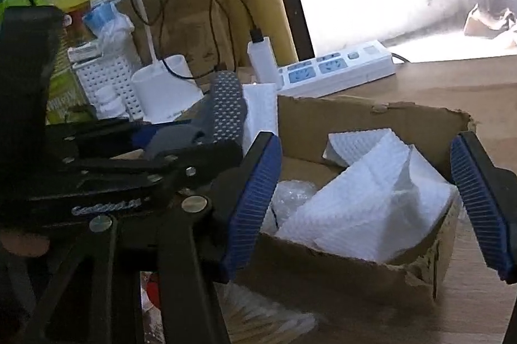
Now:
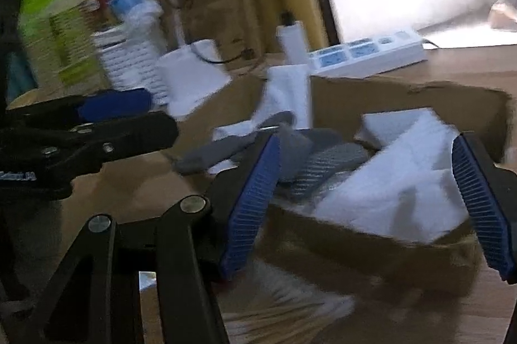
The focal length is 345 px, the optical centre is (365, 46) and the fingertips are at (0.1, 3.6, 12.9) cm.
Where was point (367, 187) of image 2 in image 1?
[330, 207]
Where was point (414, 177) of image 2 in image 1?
[376, 196]
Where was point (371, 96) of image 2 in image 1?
[336, 116]
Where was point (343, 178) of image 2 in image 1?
[307, 197]
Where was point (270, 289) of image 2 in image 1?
[237, 306]
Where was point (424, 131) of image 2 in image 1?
[386, 151]
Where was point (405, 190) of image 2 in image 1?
[366, 210]
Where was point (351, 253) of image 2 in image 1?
[313, 272]
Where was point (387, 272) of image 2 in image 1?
[348, 290]
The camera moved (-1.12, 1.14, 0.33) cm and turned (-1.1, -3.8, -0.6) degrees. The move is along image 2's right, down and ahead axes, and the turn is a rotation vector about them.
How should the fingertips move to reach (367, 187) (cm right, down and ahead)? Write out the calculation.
In image 1: (330, 207)
Lens distortion: too large to triangulate
Depth ≈ 19.8 cm
Right of the camera ≈ 0.1 cm
Down from the camera ≈ 8.6 cm
From the fingertips = (right, down, depth) − fingertips = (0.1, 8.6, 19.8) − (0.1, 3.6, 12.9) = (0.0, 5.0, 6.9) cm
Would closing now pinch that exact spot? no
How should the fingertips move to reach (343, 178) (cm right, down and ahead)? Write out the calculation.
In image 1: (307, 197)
Lens distortion: too large to triangulate
Depth ≈ 21.5 cm
Right of the camera ≈ -1.4 cm
Down from the camera ≈ 8.7 cm
From the fingertips = (right, down, depth) − fingertips = (-1.4, 8.7, 21.5) − (0.1, 3.6, 12.9) = (-1.5, 5.1, 8.6) cm
Would closing now pinch that exact spot? no
